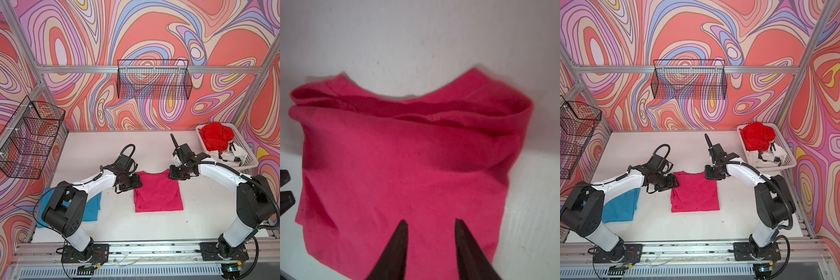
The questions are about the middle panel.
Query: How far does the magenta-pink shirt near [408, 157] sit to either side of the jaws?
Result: The left/right displacement of the magenta-pink shirt near [408, 157] relative to the tool tip is 2.1 cm to the left.
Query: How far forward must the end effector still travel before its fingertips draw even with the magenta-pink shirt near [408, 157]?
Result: Ignoring sideways offset, the magenta-pink shirt near [408, 157] is ahead of the fingertips along the gripper's pointing direction by 6.1 cm.
